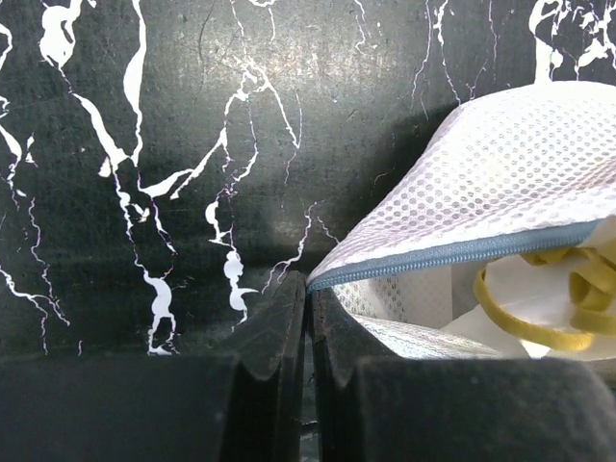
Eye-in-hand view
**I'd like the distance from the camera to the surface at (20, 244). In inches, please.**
6 inches

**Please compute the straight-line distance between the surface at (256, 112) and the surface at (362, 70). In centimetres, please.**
5 centimetres

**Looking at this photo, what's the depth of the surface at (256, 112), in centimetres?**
18 centimetres

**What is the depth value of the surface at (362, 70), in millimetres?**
184 millimetres

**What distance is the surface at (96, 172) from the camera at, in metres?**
0.17 metres

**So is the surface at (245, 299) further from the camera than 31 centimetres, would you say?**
no

